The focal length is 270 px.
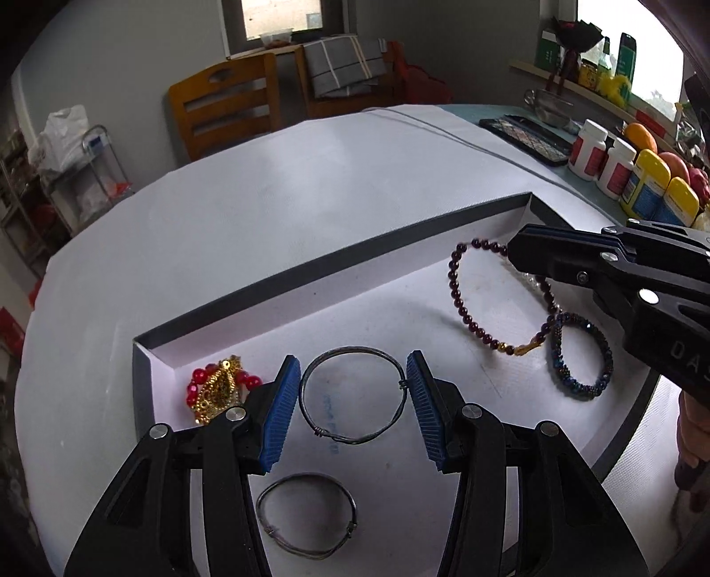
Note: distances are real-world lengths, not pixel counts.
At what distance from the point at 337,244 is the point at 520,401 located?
0.538ft

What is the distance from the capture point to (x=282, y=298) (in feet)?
0.476

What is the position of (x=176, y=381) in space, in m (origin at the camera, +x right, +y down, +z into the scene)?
(-0.112, 0.055, 0.138)

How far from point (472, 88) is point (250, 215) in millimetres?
1062

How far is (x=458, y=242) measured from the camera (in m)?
0.178

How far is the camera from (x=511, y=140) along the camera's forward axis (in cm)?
33.1

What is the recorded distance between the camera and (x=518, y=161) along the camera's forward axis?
0.949ft

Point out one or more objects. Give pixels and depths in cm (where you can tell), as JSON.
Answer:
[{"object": "tray", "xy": [311, 271], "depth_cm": 14.1}, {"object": "garnet bracelet", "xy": [460, 303]}, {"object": "blue beaded bracelet", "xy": [581, 357]}, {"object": "wire bangle", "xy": [353, 395]}]

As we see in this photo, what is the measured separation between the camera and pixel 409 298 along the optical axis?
0.168 m

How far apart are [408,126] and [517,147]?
0.576ft

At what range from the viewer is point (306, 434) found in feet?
0.401

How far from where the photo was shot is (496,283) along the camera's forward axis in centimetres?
17.2

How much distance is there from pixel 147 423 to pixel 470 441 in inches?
5.52

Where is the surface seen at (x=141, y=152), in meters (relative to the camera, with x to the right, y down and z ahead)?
(-0.844, -0.558, 0.724)

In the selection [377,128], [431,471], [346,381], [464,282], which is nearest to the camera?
[431,471]

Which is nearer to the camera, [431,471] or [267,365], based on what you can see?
[431,471]

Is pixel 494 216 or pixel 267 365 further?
pixel 494 216

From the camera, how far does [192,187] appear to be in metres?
0.287
